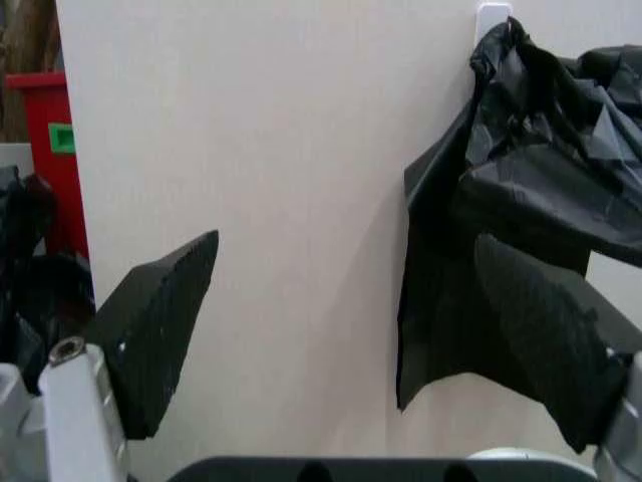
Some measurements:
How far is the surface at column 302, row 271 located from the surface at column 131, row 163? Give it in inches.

About 10.9 in

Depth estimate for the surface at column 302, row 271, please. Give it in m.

About 0.515 m

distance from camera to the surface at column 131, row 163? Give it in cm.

About 47.1 cm

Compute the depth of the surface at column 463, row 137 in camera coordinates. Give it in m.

About 0.432 m

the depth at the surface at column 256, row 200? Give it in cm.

About 49.0 cm

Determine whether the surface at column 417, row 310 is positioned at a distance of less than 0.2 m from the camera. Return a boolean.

False

